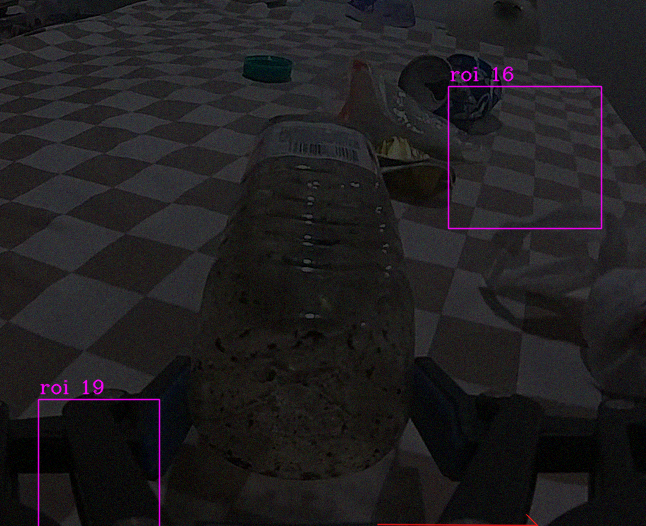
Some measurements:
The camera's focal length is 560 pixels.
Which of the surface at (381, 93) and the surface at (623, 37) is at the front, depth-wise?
surface at (381, 93)

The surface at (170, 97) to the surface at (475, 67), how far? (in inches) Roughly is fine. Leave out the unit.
11

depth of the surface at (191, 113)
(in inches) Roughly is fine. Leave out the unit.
17

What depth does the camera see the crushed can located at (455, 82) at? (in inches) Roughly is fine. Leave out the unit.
18

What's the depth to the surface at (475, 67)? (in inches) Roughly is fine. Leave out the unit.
19

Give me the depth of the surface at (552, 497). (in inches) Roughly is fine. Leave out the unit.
7

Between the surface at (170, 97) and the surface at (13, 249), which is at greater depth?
surface at (170, 97)

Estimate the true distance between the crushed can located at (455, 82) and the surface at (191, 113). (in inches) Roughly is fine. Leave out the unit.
9

